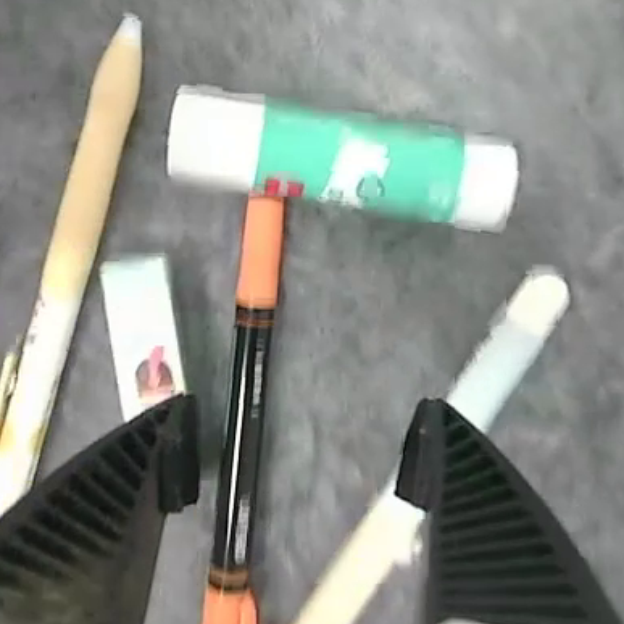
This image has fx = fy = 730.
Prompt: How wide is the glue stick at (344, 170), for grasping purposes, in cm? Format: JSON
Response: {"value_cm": 2.2}

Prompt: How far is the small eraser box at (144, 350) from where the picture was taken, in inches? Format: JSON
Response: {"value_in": 7.0}

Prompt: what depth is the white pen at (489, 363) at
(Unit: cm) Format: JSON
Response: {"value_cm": 18.5}

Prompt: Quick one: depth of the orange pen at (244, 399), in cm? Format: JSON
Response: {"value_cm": 18.6}

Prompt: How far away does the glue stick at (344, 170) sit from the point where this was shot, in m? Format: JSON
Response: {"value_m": 0.172}

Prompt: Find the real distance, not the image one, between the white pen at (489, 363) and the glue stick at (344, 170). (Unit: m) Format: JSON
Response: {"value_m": 0.062}

